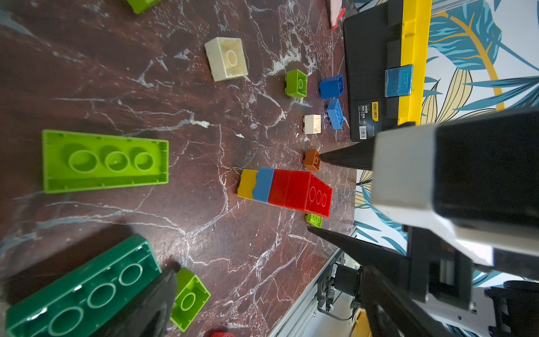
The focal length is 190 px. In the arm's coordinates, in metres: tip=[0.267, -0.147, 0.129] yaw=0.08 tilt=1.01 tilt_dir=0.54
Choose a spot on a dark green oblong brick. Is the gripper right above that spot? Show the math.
Dark green oblong brick: pixel (79, 291)
Where the gripper would land: (159, 224)
Error right in the image ≈ -0.053 m
Error up in the image ≈ -0.018 m
Image right, in the arm's axes = (cos(yaw), sin(yaw)) = (cos(0.08), sin(0.08)) = (0.997, 0.080)
Image up, in the arm's axes = (-sin(yaw), cos(yaw)) = (-0.080, 0.997)
Move = error right · image right + error up · image up = -0.053 · (0.997, 0.080) + (-0.018) · (-0.080, 0.997) = (-0.051, -0.022) m
Goal = tip + move = (0.267, -0.147) + (-0.051, -0.022) = (0.216, -0.169) m
Distance to move = √((-0.051)² + (-0.022)²) = 0.056 m
Lined up (within 0.02 m)? 0.056 ≥ 0.02, so no
